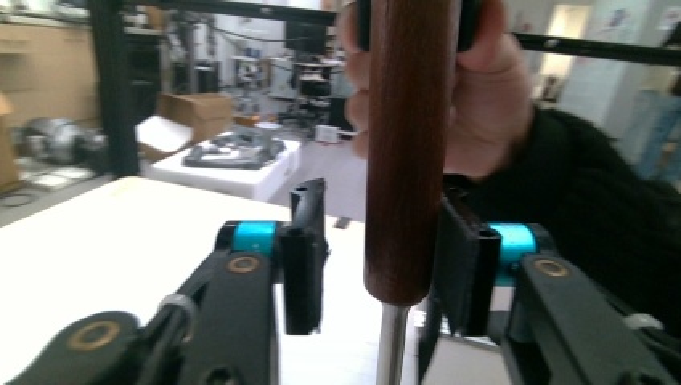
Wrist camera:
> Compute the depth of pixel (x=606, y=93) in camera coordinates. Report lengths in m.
About 3.280 m.
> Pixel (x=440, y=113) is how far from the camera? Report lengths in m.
About 0.082 m.
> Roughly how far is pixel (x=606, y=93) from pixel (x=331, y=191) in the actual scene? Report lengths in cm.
About 291.2 cm.
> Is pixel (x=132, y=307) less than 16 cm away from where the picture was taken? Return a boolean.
False
